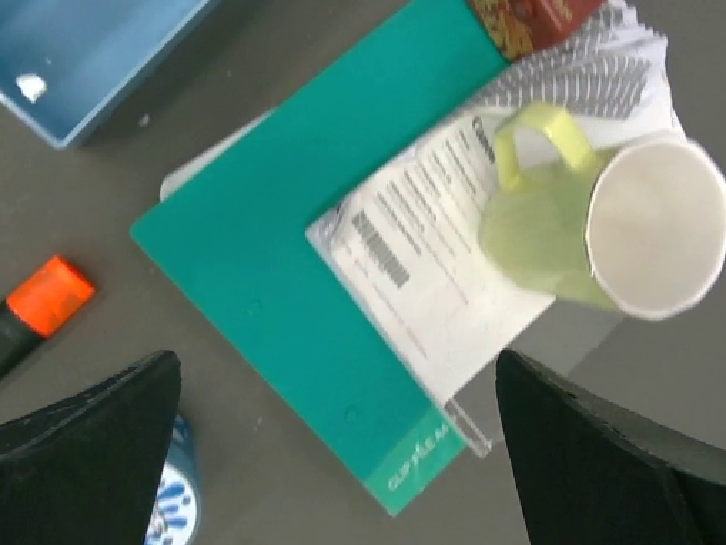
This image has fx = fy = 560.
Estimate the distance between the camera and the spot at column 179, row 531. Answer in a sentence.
From where the picture was taken, the spot at column 179, row 531 is about 25.2 cm away.
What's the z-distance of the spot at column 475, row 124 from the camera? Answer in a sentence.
The spot at column 475, row 124 sits 33.6 cm from the camera.
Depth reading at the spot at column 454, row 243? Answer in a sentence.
The spot at column 454, row 243 lies at roughly 34.4 cm from the camera.
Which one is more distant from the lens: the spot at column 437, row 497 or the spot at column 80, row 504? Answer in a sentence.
Seen from the camera, of the spot at column 437, row 497 and the spot at column 80, row 504 the further one is the spot at column 437, row 497.
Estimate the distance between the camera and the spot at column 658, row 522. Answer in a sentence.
Seen from the camera, the spot at column 658, row 522 lies at a depth of 7.3 cm.
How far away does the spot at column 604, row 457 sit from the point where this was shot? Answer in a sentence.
The spot at column 604, row 457 has a depth from the camera of 8.8 cm.
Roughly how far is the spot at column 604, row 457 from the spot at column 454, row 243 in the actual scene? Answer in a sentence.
As the crow flies, the spot at column 604, row 457 to the spot at column 454, row 243 is 26.0 cm.
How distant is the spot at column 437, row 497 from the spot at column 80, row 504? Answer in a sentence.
The straight-line distance between the spot at column 80, row 504 and the spot at column 437, row 497 is 32.7 cm.
